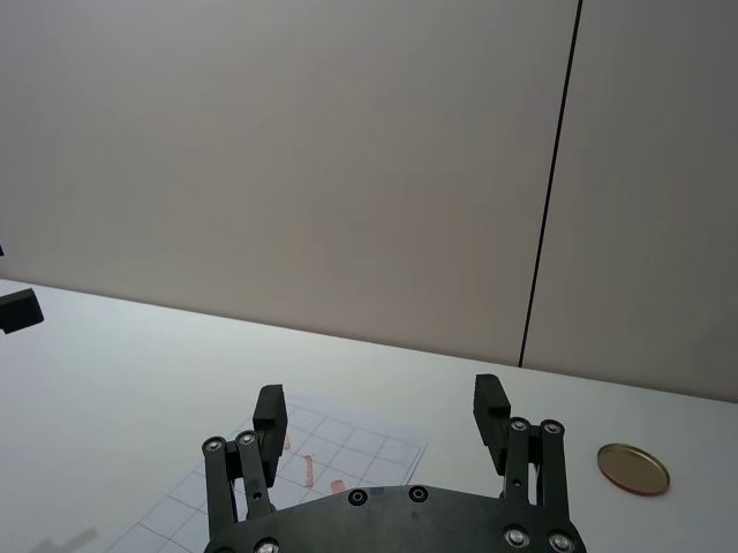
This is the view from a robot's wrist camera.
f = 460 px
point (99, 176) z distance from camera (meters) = 0.70
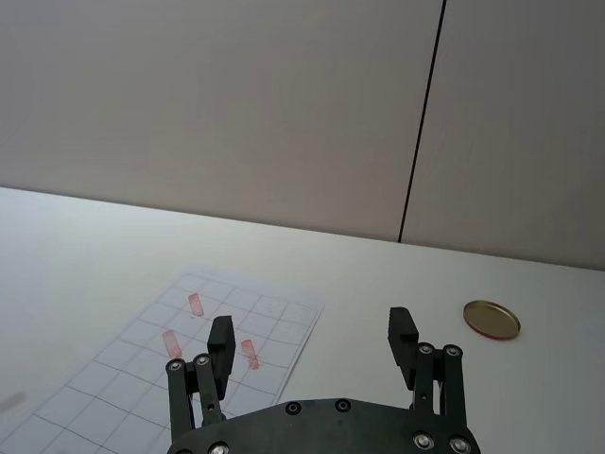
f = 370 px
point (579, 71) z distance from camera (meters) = 0.43
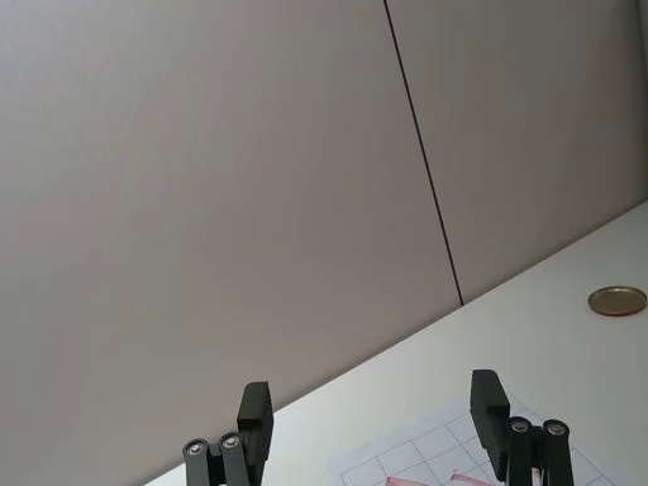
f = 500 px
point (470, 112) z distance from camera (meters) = 0.63
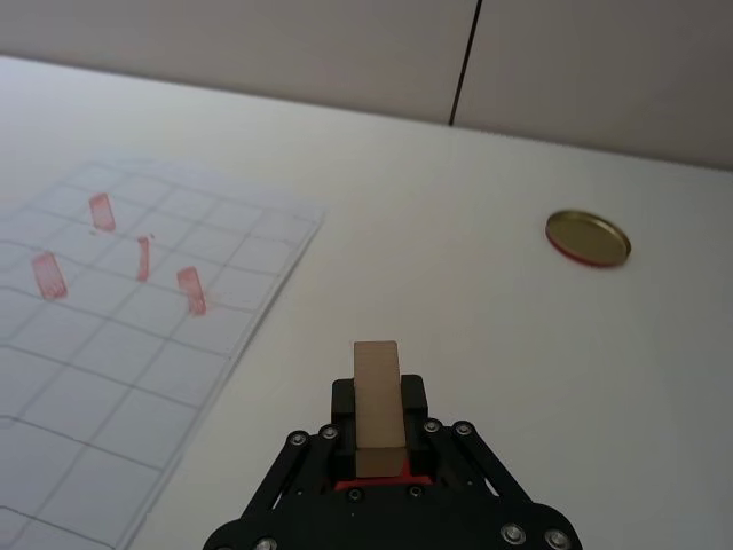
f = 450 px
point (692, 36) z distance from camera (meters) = 0.37
